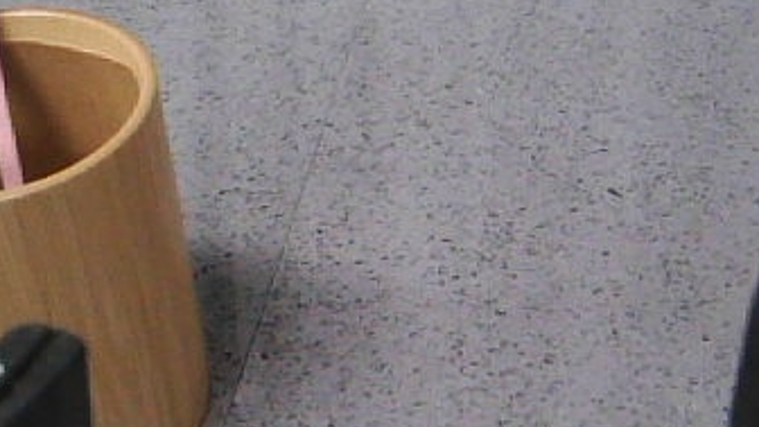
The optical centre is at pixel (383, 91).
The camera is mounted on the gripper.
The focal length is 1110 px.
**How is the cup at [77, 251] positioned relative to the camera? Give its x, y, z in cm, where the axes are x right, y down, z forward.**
(-7.6, 4.0, 27.8)

